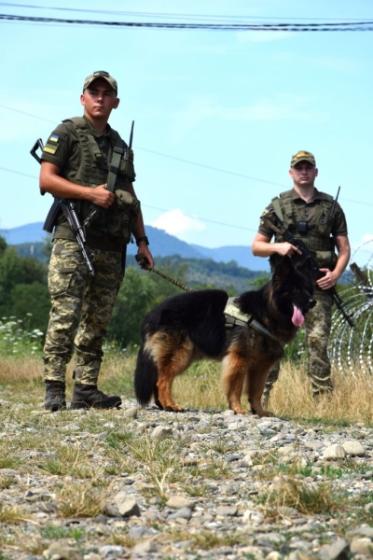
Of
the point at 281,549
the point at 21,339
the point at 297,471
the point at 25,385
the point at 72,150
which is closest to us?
the point at 281,549

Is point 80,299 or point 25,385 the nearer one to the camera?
point 80,299

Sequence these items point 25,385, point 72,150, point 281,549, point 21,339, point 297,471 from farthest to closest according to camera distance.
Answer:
point 21,339 → point 25,385 → point 72,150 → point 297,471 → point 281,549

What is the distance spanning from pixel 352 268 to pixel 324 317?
89.0 inches

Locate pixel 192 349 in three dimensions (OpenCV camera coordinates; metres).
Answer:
(0.06, 0.67, 7.96)

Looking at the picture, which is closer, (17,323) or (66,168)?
(66,168)

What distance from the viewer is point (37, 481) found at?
456 centimetres

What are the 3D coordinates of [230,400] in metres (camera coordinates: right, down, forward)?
(0.42, 1.14, 7.81)

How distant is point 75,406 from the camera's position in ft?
25.3

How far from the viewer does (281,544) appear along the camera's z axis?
10.7ft

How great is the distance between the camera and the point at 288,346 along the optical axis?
13117 mm

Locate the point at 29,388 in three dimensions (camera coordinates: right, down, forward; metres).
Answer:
(-2.21, 1.53, 11.60)

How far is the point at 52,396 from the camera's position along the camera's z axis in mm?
7355

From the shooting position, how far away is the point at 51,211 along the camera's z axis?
24.1ft

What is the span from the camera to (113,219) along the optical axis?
736cm

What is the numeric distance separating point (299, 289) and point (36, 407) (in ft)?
9.32

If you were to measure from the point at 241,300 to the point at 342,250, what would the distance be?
1.34 metres

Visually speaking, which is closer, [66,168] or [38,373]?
[66,168]

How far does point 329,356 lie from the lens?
9.77 metres

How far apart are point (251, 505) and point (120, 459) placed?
1.15 m

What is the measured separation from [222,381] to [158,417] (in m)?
0.99

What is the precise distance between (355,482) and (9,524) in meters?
1.83

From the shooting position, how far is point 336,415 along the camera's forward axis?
802 centimetres
